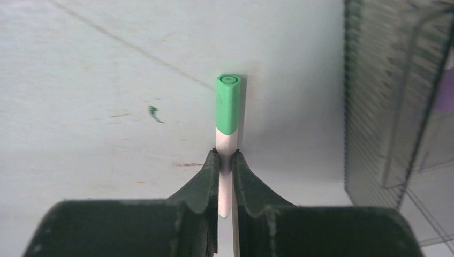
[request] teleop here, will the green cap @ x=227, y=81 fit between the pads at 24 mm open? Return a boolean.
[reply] True
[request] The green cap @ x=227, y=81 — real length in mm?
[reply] About 33 mm
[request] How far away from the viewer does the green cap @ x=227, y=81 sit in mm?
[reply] About 111 mm
